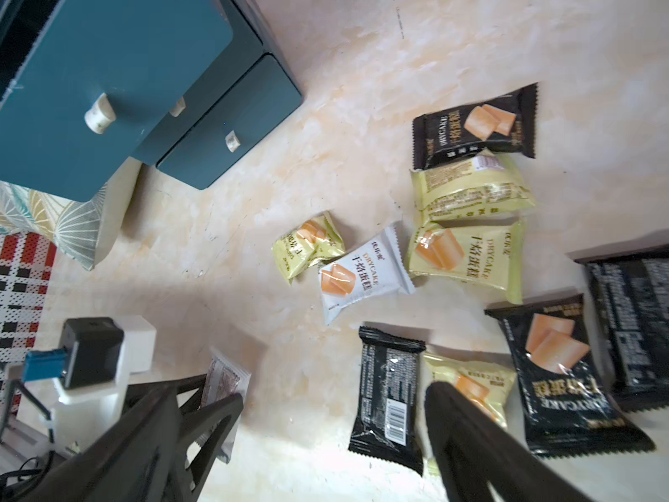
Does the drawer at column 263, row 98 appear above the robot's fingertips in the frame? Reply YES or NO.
YES.

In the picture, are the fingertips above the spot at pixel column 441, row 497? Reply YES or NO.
YES.

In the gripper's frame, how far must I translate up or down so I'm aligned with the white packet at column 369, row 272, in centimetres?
The gripper's vertical error to the white packet at column 369, row 272, expressed in its own frame, is 3.7 centimetres down.

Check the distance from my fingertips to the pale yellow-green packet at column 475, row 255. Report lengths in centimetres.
17.4 centimetres in a straight line.

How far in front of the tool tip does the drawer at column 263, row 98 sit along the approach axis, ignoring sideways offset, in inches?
Still 11.5 inches.

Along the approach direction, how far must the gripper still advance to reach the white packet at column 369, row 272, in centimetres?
Still 14.3 centimetres.

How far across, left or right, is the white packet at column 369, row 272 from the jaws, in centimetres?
5.9 centimetres to the right to line up with the white packet at column 369, row 272.

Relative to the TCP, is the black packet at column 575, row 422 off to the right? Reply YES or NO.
YES.

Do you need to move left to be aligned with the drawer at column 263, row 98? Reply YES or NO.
YES.

